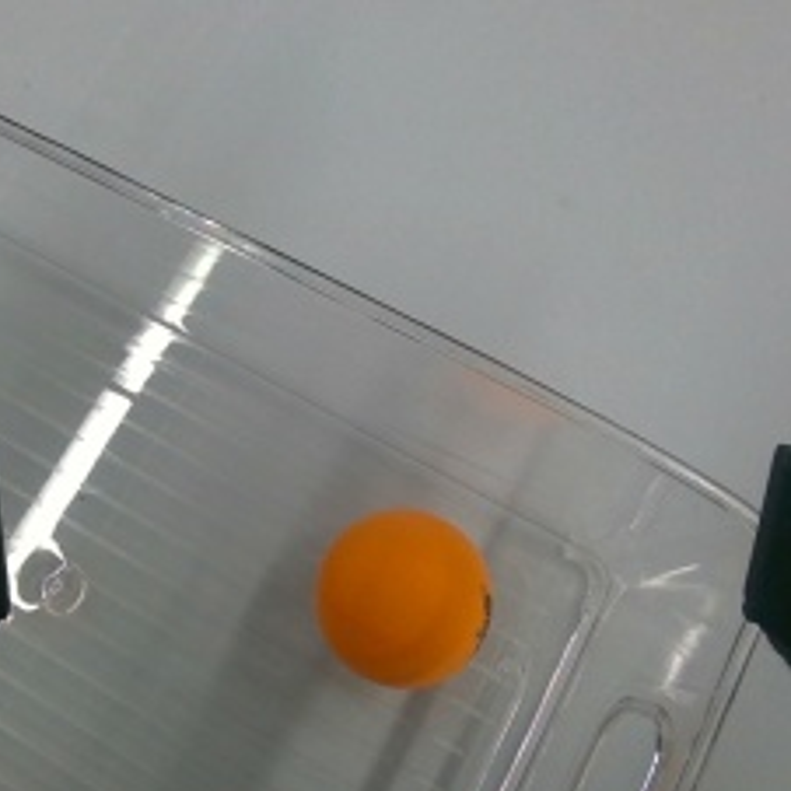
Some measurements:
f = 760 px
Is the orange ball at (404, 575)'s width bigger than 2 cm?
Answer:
Yep
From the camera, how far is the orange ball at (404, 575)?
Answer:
Around 16.4 cm
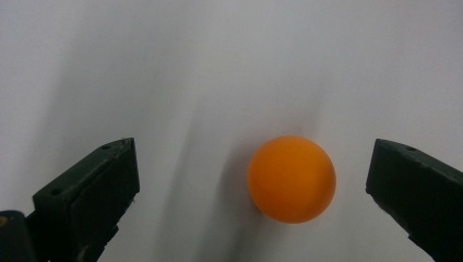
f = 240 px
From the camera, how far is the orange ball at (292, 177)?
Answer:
Around 9.9 cm
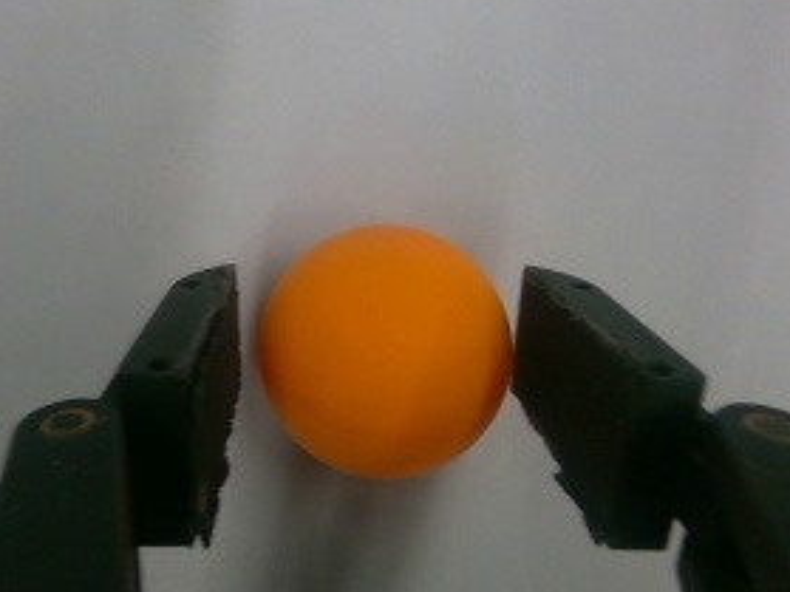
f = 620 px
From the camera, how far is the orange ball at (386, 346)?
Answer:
Around 7.9 cm
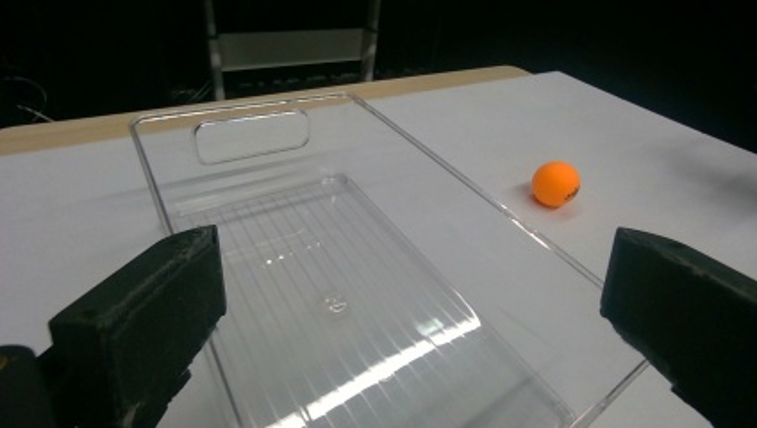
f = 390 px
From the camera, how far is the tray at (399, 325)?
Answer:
Around 24.0 cm
